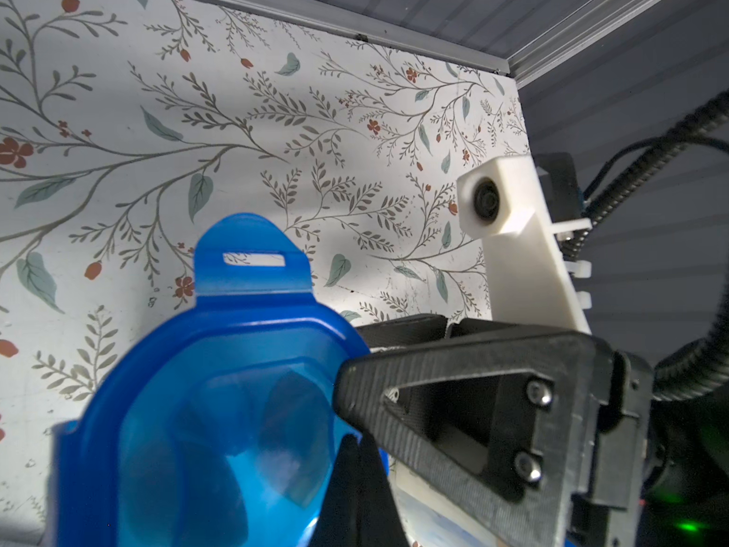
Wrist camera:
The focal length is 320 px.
range the point at x=557, y=19 to the point at x=622, y=245 (cm): 31.7
viewer distance to the point at x=125, y=371 (cm): 6.8
the point at x=540, y=448/the point at x=622, y=245 farther from lens: point at x=622, y=245
depth at the point at x=543, y=409 (cm): 9.1
